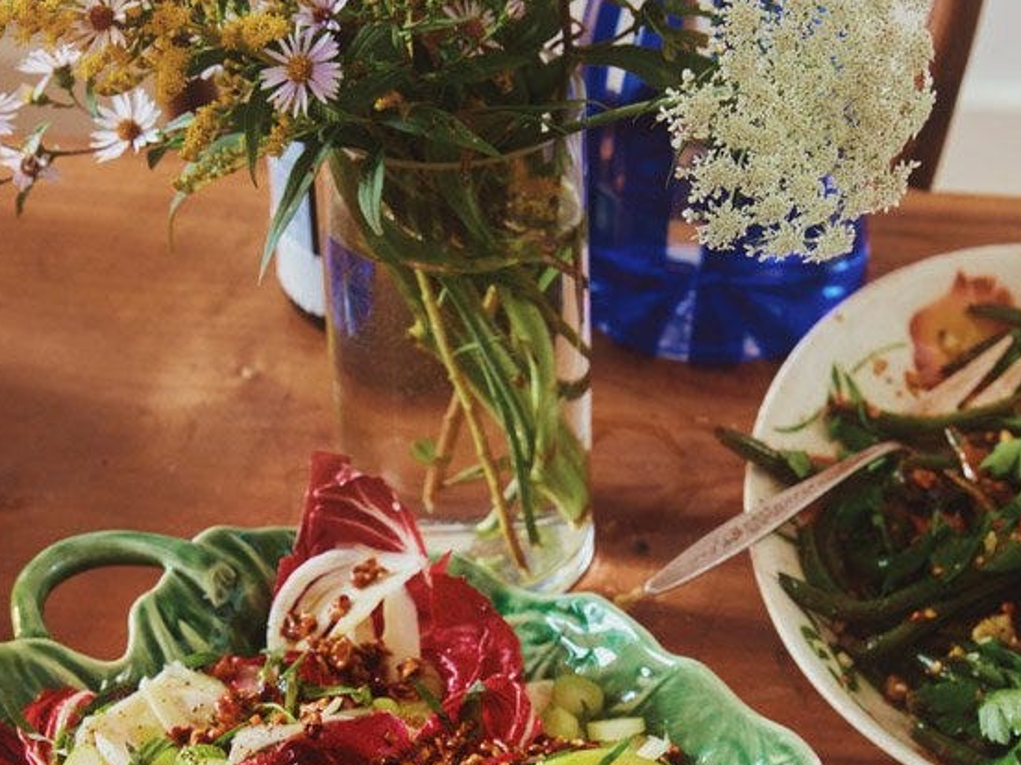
Tell me the distance from the camera to the silver serving spoon at x=757, y=520. (in millimeters) Roughly is fine. Return JSON. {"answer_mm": 906}
In this picture, how far from the camera is the clear glass vase at x=468, y=352 (millimeters)? Roughly is fine. Return JSON. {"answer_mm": 862}
Need depth of the surface at x=435, y=250 from the camera. (in millimeters) Roughly is fine. Return JSON. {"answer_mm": 824}
